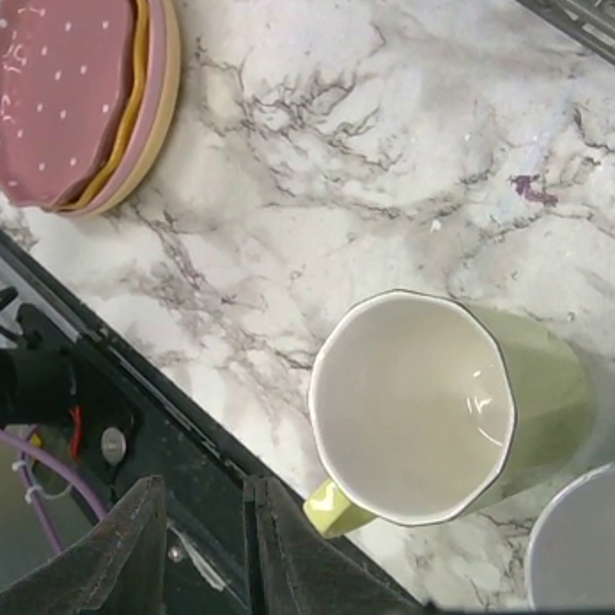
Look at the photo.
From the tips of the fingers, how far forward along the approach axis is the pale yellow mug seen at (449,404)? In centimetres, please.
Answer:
13.7 centimetres
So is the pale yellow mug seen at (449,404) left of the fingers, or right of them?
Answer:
right
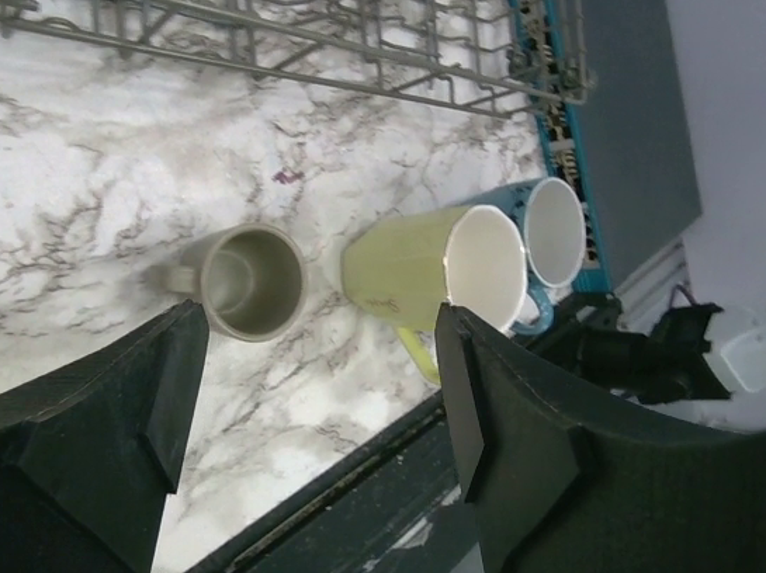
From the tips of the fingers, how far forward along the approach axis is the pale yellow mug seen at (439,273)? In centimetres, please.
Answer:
11.3 centimetres
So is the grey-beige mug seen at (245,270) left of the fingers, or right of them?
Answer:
left
